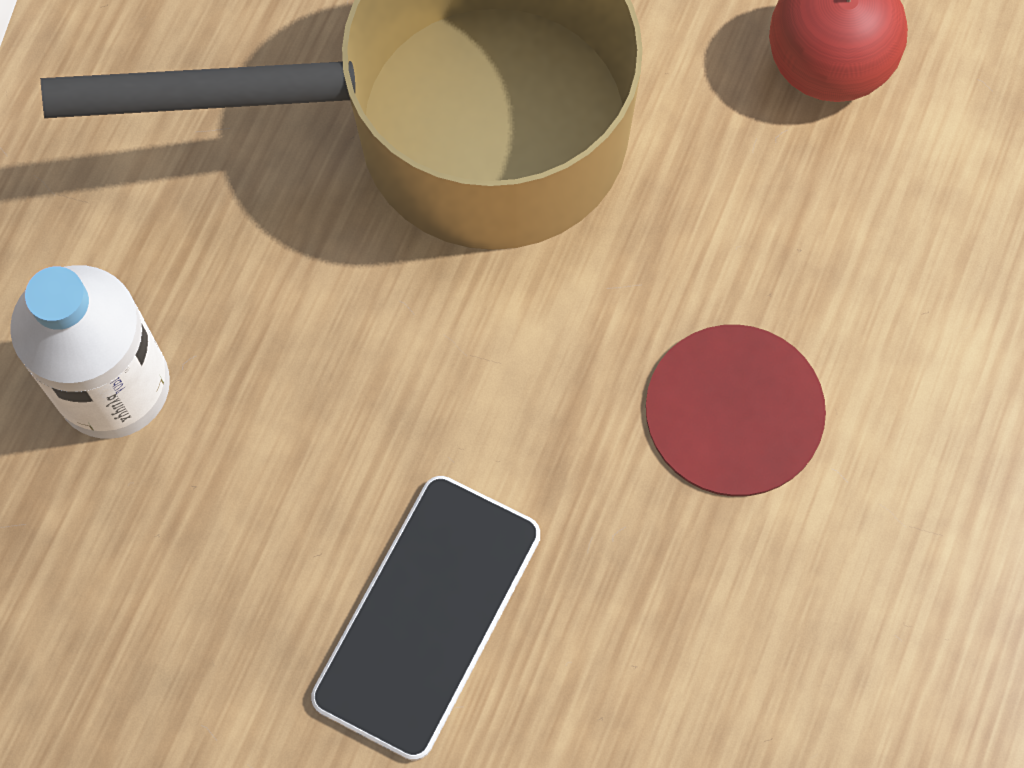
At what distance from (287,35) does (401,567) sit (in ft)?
1.153

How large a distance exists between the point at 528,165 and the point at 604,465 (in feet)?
0.635

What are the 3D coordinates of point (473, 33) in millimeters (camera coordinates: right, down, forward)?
(-24, -218, 1161)

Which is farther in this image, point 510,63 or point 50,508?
point 510,63

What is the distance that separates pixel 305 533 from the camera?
1.061m

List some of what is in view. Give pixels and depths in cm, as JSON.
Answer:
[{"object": "phone", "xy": [426, 618], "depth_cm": 103.6}, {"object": "coaster", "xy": [735, 410], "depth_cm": 108.0}]

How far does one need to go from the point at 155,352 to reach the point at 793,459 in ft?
1.207

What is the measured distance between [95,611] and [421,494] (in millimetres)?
194

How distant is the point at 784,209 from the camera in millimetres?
1125

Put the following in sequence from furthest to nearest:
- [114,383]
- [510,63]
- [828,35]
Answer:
[510,63] > [828,35] > [114,383]

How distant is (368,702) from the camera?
102.1cm

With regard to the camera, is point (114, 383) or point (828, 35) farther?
point (828, 35)

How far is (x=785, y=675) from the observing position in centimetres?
103.3

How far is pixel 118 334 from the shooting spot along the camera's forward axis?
98.7 centimetres

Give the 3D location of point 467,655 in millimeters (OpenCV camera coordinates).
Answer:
(-25, 150, 1030)

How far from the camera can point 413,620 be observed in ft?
3.399

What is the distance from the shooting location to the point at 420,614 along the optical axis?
3.403 feet

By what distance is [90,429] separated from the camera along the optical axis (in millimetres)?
1066
